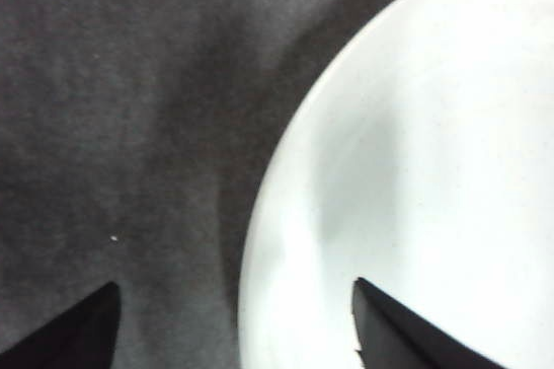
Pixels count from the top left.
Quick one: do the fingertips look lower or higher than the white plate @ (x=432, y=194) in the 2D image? Lower.
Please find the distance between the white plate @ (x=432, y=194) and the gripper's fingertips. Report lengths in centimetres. 6.9 centimetres.
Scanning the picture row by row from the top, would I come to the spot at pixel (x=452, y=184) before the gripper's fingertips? Yes.
